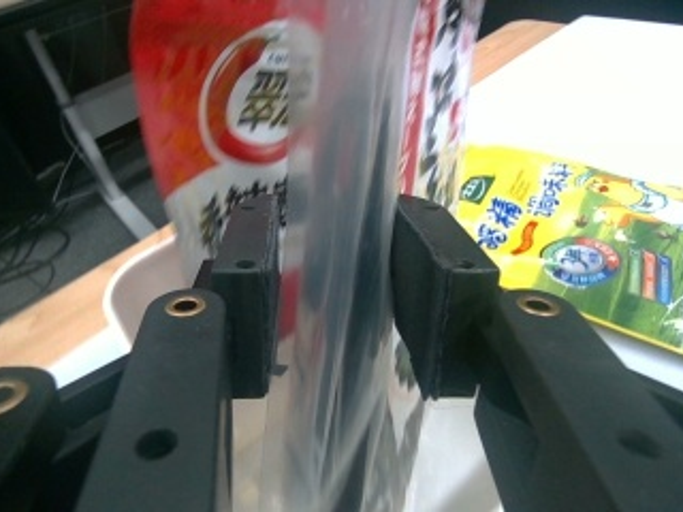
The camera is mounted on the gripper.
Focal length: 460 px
Input: Point to the tub.
Output: (137, 289)
Input: From where the camera stands, is the spot at (18, 190) or the red packet near (218, 105) closer? Tell me briefly.
Output: The red packet near (218, 105) is in front.
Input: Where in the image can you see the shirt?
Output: I can't find the shirt in this picture.
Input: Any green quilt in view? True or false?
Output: false
Input: camera to the spot at (109, 77) distance pls
Tell me briefly.
Output: About 165.2 cm.
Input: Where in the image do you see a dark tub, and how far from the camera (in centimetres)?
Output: I'd need a view that shows the dark tub, and this one doesn't.
Input: Could you estimate how far the spot at (632, 205) is from the camera? Tell me briefly.
Output: It's 31.1 cm away.
